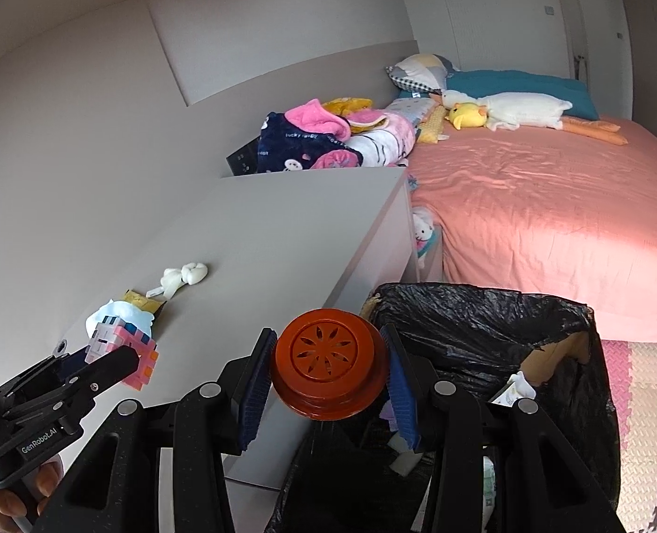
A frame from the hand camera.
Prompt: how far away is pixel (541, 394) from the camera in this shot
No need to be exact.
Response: 36cm

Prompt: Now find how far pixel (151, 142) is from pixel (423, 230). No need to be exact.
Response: 66cm

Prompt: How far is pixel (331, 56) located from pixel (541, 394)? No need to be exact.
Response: 139cm

